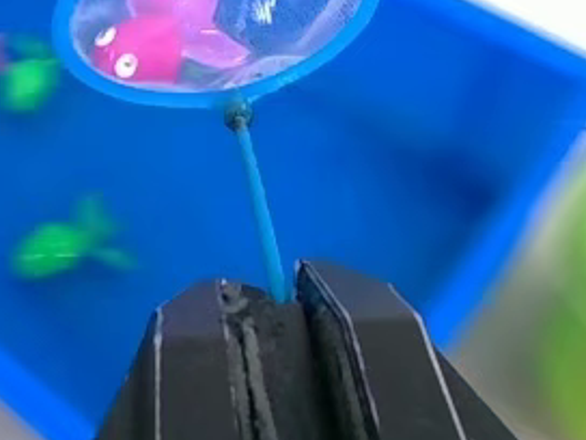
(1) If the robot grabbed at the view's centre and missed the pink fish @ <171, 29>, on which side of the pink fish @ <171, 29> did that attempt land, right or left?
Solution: right
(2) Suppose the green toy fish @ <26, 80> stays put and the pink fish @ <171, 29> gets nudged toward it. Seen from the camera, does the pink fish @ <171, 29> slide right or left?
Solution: left
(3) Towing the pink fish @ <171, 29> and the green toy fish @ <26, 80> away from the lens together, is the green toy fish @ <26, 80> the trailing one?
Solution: no
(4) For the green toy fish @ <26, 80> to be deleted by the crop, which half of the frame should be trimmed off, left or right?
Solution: left
